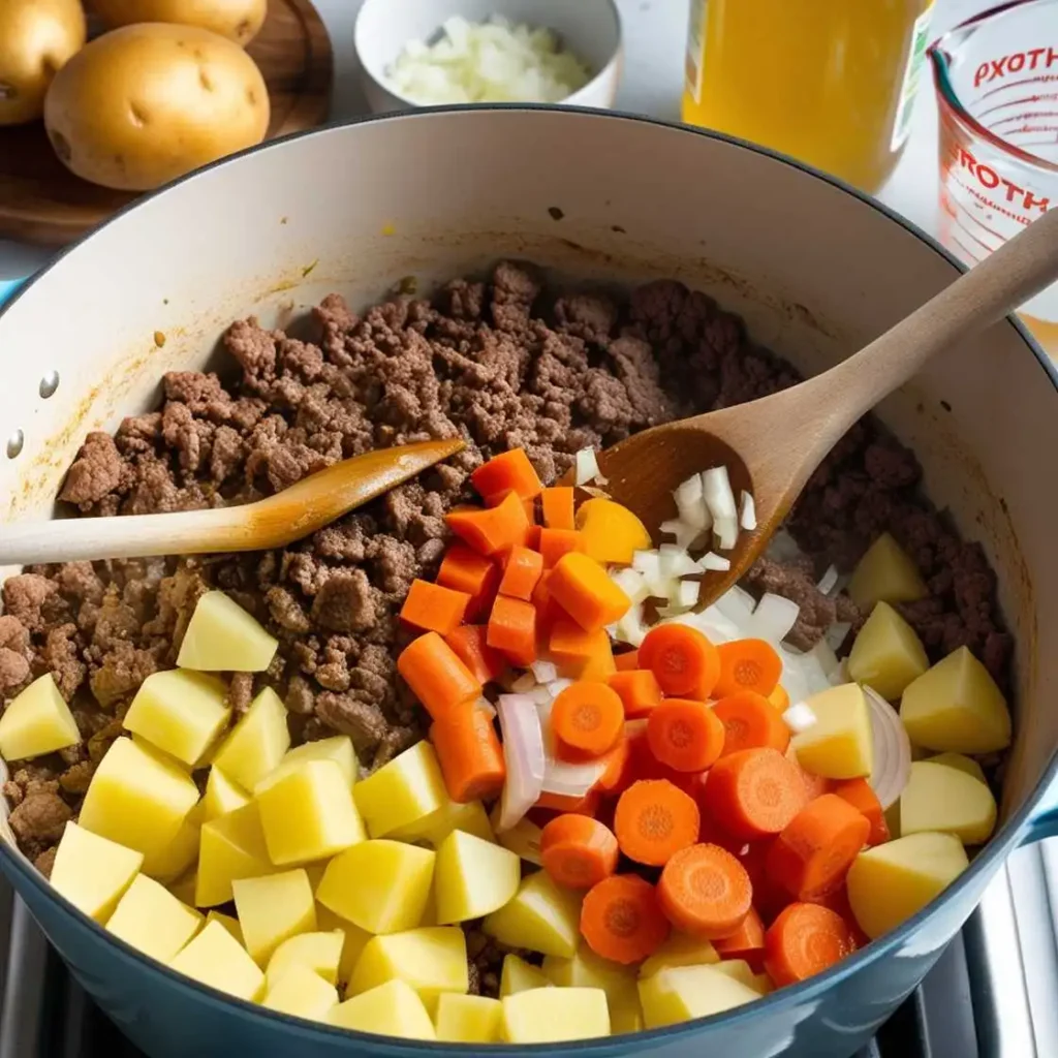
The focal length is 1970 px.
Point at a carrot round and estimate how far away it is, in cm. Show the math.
Position in the image: (818, 847)
Opposite edges: (785, 889), (851, 806)
Size in the image = √((851 − 785)² + (889 − 806)²) = 106 px
Real size ≈ 3.1 cm
Depth = focal length × real size / size in the image = 1970 × 3.1 / 106 = 57.6 cm
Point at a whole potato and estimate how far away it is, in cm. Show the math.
Position in the image: (155, 104)
Opposite edges: (44, 124), (265, 86)
Size in the image = √((265 − 44)² + (124 − 86)²) = 224 px
Real size ≈ 8.4 cm
Depth = focal length × real size / size in the image = 1970 × 8.4 / 224 = 73.9 cm
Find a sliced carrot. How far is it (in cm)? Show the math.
Position in the image: (753, 792)
Opposite edges: (704, 796), (803, 789)
Size in the image = √((803 − 704)² + (796 − 789)²) = 99 px
Real size ≈ 3.0 cm
Depth = focal length × real size / size in the image = 1970 × 3.0 / 99 = 59.7 cm
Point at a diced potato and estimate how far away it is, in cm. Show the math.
Position in the image: (690, 995)
Opposite edges: (640, 999), (758, 993)
Size in the image = √((758 − 640)² + (999 − 993)²) = 118 px
Real size ≈ 3.3 cm
Depth = focal length × real size / size in the image = 1970 × 3.3 / 118 = 55.1 cm
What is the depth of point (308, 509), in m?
0.636
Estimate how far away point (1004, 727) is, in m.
0.613
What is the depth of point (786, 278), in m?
0.691
